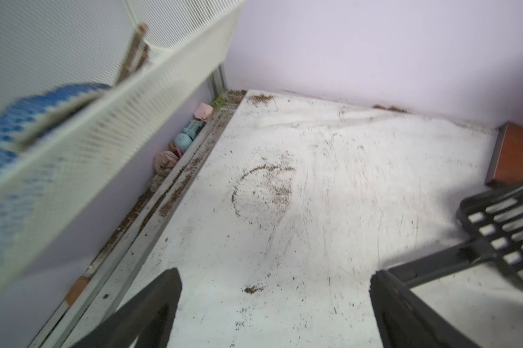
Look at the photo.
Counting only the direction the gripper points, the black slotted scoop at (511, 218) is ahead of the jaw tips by 5.0in.
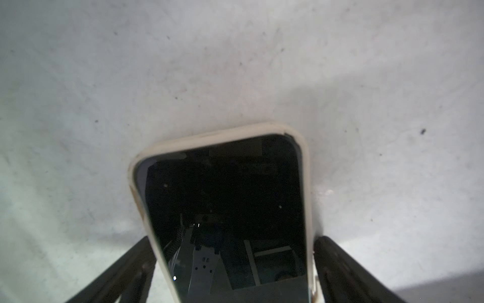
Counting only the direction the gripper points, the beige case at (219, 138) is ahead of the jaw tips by 0.2in.
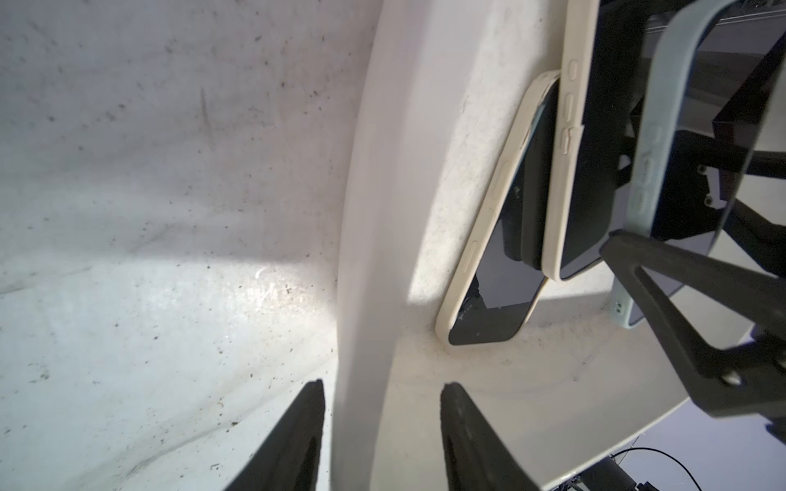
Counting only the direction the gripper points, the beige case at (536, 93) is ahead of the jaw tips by 3.4in.
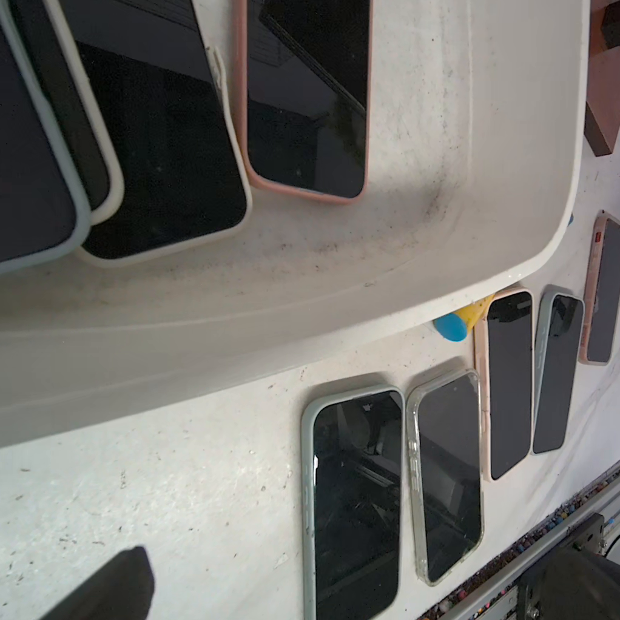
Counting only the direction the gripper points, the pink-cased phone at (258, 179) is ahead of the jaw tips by 5.6in.
